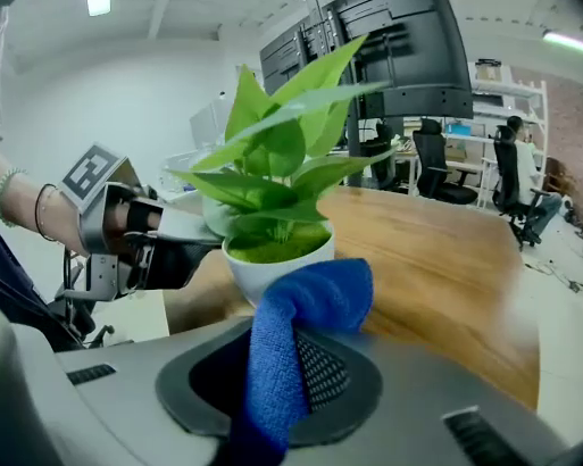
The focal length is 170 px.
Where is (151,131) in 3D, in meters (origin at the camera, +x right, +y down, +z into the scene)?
(-1.537, -1.161, 1.401)

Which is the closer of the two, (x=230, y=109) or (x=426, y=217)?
(x=426, y=217)

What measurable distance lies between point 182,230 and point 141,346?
10.8cm

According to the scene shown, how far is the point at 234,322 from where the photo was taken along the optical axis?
9.0 centimetres

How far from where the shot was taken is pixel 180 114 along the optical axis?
60.64 inches

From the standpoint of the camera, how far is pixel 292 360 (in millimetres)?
75

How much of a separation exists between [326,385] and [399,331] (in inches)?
4.45

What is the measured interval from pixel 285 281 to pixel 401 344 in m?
0.074

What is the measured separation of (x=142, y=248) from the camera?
0.139 meters

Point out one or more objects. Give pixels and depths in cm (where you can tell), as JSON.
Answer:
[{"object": "flower pot", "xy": [278, 267], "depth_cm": 12.4}, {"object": "low-hanging leaves", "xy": [273, 161]}, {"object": "cloth", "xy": [314, 291], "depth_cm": 10.7}]

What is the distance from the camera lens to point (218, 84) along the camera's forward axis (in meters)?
1.683

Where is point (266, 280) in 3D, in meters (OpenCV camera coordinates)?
(-0.019, 0.036, 0.127)

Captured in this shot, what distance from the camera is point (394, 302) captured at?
0.535 feet

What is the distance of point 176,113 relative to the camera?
1510 mm

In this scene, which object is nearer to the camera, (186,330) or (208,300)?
(186,330)

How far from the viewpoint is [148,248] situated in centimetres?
14.4

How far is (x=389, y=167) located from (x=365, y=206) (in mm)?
1636

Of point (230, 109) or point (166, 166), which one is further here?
point (230, 109)
